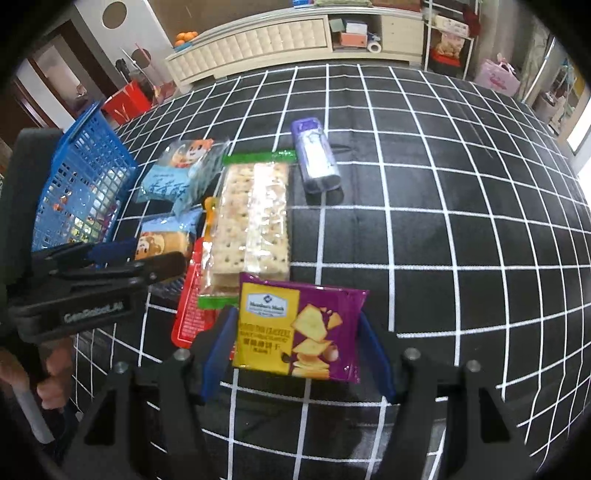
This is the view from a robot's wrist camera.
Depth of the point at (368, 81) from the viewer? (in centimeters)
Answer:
about 23.6 cm
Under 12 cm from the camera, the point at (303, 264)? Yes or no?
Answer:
no
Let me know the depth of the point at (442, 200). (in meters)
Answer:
about 0.156 m
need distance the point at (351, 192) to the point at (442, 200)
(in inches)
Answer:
about 3.1 in
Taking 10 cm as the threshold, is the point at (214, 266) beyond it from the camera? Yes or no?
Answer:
yes
